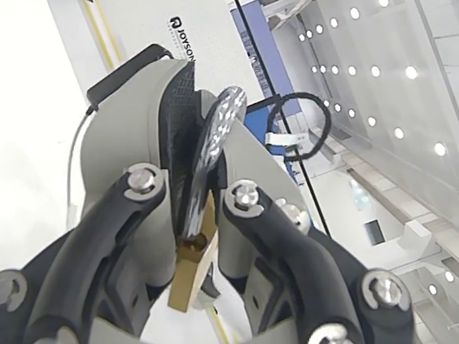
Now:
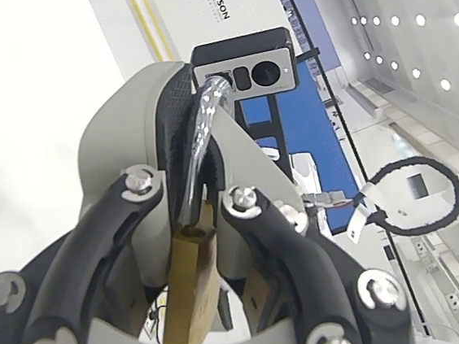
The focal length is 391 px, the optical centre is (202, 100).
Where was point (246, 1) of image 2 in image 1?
[212, 45]
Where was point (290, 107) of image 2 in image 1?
hidden
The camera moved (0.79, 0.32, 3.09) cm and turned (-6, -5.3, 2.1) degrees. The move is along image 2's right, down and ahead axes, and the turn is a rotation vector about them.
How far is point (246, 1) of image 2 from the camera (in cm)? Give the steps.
Same point in image 1: (212, 45)
Lens distortion: small
Without the rotation = (212, 45) rotated by (6, 5.3, -2.1) degrees = (246, 1)
Shift in x = 246 - 246 = 0 px, too small to triangulate
Estimated depth ~ 301.7 cm
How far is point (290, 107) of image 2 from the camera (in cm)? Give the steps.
Same point in image 1: hidden, so can't triangulate
Estimated depth ~ 297.0 cm
